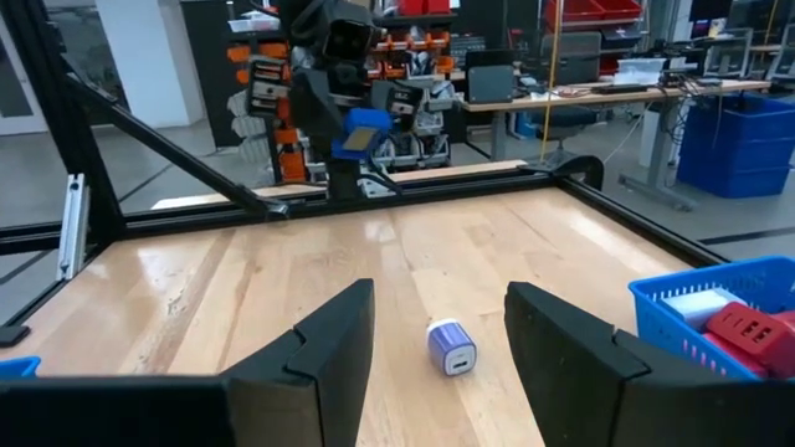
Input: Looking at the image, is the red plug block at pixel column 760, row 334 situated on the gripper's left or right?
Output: Should be right.
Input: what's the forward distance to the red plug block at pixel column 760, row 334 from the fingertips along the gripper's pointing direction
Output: About 12.1 centimeters, forward only.
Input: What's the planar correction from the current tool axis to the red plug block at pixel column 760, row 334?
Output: Go 22.3 centimeters to the right and 10.2 centimeters down.
